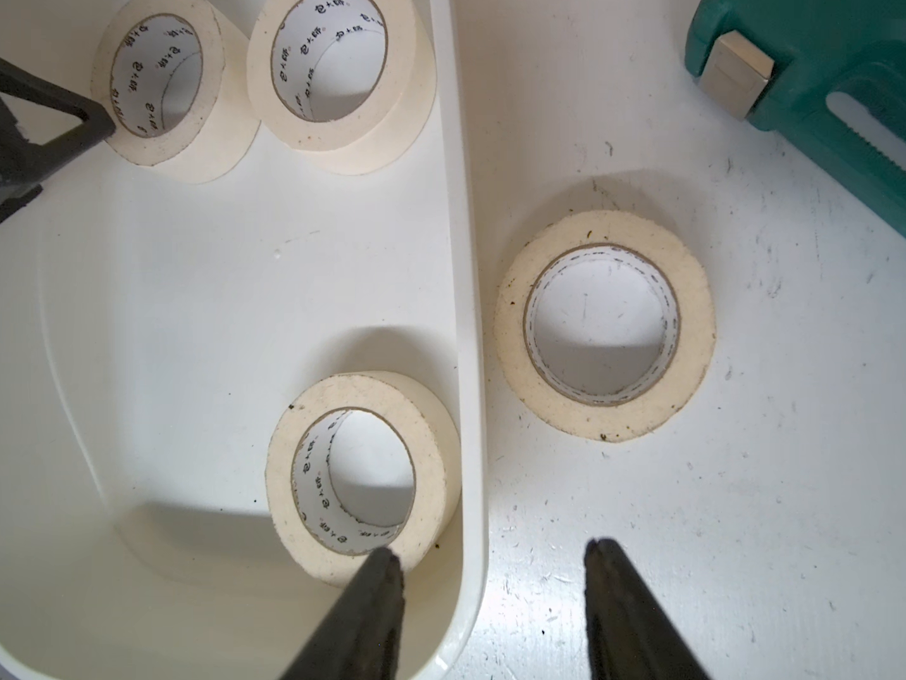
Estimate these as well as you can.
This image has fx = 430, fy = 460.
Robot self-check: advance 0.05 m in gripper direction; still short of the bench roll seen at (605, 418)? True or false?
true
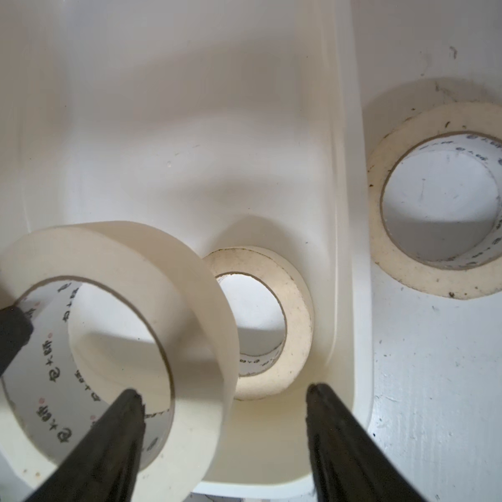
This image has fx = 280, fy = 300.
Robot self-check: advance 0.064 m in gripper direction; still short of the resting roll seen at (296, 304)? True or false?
true
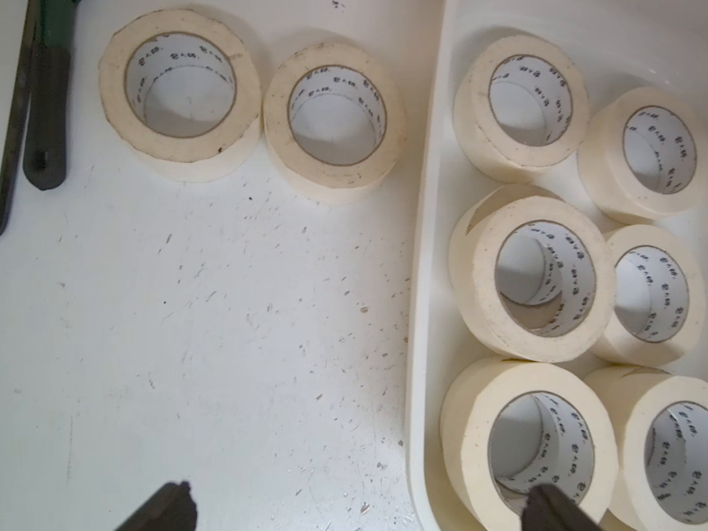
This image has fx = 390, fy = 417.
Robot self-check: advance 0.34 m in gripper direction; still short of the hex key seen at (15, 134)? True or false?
false
